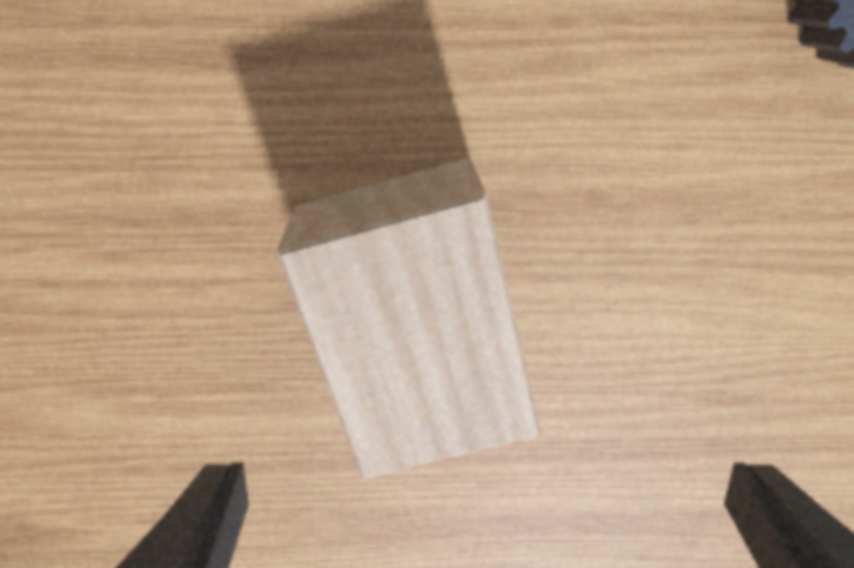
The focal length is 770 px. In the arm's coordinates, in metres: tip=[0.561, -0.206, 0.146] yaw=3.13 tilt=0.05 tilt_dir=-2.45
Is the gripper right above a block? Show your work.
Block: pixel (411, 318)
Spot straight below the gripper: (459, 328)
Error right in the image ≈ -0.011 m
Error up in the image ≈ 0.002 m
Image right, in the arm's axes = (cos(yaw), sin(yaw)) = (cos(3.13), sin(3.13)) = (-1.000, 0.012)
Image up, in the arm's axes = (-sin(yaw), cos(yaw)) = (-0.012, -1.000)
Move = error right * image right + error up * image up = -0.011 * (-1.000, 0.012) + 0.002 * (-0.012, -1.000) = (0.011, -0.002) m
Goal = tip + move = (0.561, -0.206) + (0.011, -0.002) = (0.572, -0.208) m
Length of the move = sqrt(0.011^2 + (-0.002)^2) = 0.011 m
Lined up (within 0.02 m)? 0.011 < 0.02, so yes
